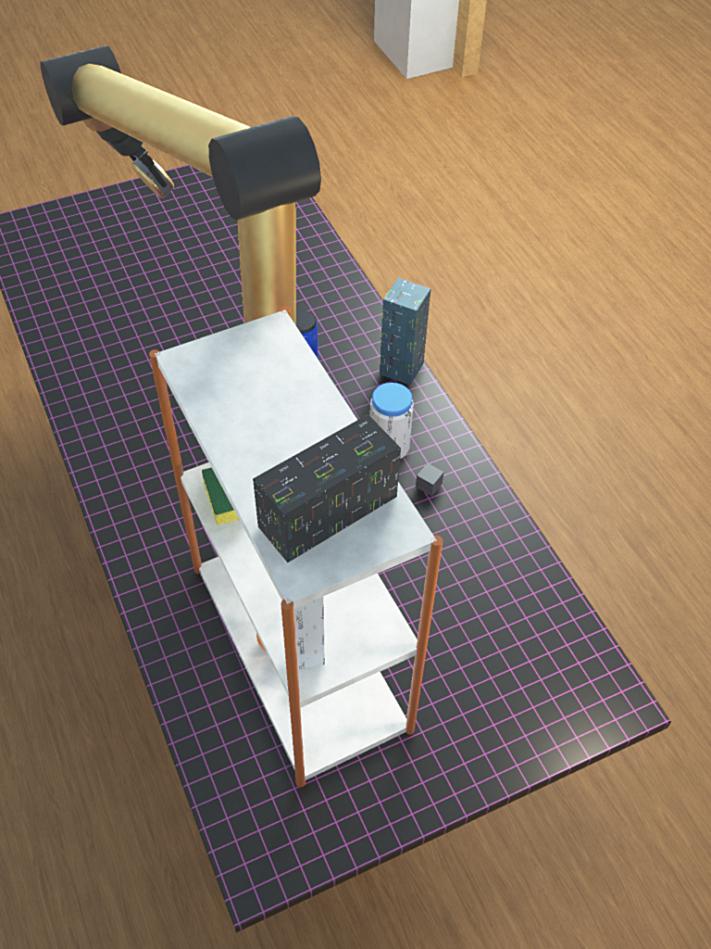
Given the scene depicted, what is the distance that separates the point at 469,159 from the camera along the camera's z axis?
11.856 ft

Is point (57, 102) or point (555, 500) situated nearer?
point (57, 102)

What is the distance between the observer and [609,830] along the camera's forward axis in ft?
7.194

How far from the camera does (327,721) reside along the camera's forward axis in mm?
1636

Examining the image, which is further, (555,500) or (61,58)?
(555,500)

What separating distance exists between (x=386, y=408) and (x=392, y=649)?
0.578 meters

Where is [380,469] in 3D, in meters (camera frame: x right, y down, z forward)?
(0.028, -0.006, 1.170)

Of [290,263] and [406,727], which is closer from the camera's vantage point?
[290,263]

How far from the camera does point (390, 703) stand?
165.6 centimetres

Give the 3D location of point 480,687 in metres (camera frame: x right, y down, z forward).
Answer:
(0.207, 0.353, 1.695)

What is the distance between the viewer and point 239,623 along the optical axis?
1741 mm

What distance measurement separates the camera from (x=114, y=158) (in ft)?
11.764

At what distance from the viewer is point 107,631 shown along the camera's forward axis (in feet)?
8.082

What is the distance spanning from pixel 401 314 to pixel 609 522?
3.353 ft

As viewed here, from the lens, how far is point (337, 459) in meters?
1.154

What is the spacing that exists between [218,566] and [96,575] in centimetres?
85.8

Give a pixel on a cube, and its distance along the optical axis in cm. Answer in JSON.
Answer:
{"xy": [430, 479], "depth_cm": 190.8}

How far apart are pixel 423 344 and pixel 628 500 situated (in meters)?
0.937
